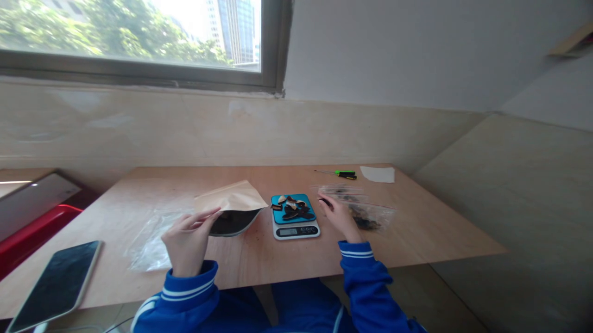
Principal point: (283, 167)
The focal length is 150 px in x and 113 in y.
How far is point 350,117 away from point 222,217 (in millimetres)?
622

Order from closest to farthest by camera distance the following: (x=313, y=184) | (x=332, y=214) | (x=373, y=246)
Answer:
(x=332, y=214)
(x=373, y=246)
(x=313, y=184)

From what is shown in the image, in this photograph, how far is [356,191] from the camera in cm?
54.1

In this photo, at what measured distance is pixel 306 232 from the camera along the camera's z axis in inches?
16.65

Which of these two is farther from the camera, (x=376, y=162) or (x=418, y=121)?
(x=376, y=162)

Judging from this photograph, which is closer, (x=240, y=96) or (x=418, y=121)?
(x=240, y=96)

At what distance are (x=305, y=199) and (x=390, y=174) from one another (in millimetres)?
494

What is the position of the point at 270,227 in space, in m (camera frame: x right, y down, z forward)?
(-0.039, 0.240, 0.444)

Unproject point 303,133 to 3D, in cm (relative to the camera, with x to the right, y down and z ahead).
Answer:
(8.2, -18.2, 59.7)

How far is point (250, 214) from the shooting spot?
0.468 meters

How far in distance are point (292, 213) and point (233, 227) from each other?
0.175 meters

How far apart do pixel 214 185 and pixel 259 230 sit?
0.274 meters

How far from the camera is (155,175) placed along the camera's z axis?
0.604 meters

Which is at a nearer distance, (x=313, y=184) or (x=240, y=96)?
(x=240, y=96)

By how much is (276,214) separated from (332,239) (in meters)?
0.182

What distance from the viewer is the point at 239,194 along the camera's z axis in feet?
1.272

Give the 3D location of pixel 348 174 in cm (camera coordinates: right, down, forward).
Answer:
(29.6, 4.2, 67.5)

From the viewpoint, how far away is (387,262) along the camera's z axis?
38.2cm

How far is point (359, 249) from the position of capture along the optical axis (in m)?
0.299

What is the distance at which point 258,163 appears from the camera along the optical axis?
688mm

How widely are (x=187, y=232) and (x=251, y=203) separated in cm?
13.7

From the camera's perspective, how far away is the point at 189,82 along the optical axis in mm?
423

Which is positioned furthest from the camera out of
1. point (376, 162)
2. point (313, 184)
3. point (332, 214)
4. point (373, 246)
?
point (376, 162)
